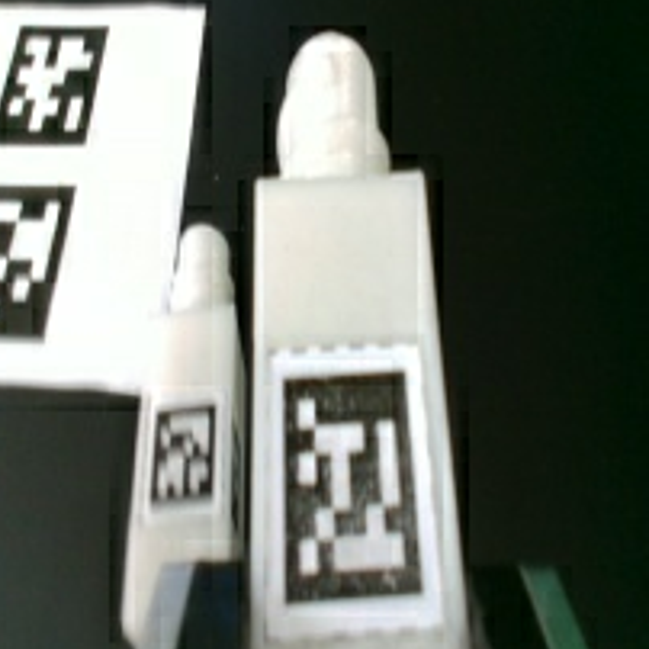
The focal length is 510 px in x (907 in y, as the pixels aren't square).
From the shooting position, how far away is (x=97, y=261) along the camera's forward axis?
215 millimetres

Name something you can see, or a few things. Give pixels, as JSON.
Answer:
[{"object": "leg", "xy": [348, 409]}]

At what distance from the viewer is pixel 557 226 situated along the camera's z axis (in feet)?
0.739

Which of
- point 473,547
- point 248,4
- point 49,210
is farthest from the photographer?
point 248,4

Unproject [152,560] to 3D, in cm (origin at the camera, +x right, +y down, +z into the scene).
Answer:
(-5.0, 3.9, 14.8)

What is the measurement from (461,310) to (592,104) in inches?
3.94

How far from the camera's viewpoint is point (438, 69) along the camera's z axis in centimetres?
25.5

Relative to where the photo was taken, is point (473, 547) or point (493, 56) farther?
point (493, 56)

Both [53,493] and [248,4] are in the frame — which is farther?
[248,4]

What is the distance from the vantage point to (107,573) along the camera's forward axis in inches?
6.97

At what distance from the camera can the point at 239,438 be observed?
0.175 metres

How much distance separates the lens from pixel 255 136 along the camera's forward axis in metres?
0.238

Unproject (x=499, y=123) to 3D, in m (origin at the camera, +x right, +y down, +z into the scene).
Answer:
(0.083, -0.054, 0.244)

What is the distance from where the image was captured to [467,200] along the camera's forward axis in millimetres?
228

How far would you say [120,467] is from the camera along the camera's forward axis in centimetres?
18.8

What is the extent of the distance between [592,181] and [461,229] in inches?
2.55

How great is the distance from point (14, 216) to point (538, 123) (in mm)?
240

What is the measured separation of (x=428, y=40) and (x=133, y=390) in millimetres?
172
